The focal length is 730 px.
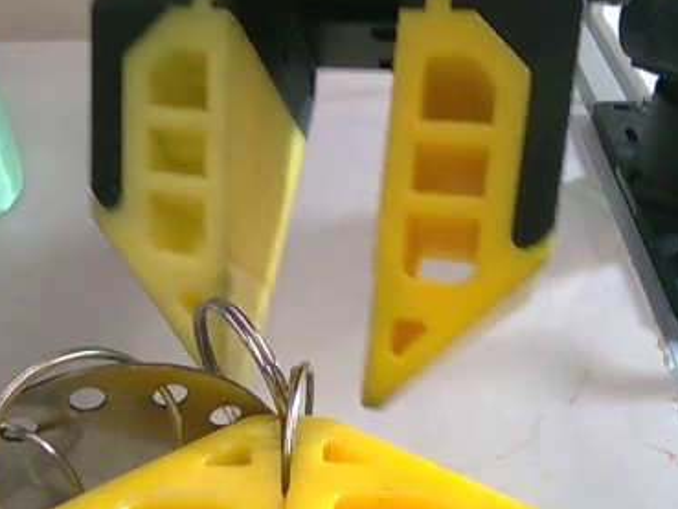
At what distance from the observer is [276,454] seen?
82 millimetres

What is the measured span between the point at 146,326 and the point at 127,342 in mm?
13

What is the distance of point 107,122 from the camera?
11.8cm

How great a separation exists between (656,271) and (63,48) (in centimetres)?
50.6

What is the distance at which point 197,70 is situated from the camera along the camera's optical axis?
0.119m

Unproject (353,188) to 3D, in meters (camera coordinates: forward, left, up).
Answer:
(0.435, -0.008, 0.040)

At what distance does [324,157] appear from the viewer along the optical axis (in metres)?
0.462

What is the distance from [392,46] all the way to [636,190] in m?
0.295

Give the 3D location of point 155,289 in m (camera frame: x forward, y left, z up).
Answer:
(0.120, 0.031, -0.006)

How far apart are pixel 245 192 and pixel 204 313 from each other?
0.075 ft

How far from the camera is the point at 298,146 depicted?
0.159 metres

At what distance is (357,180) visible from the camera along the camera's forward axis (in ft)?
1.448

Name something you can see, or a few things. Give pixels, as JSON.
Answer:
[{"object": "keyring", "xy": [83, 416]}]

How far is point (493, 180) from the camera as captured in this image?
0.350 feet

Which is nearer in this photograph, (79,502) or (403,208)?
(79,502)

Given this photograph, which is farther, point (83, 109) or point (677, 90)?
point (83, 109)

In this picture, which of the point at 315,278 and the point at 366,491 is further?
the point at 315,278

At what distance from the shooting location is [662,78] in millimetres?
371
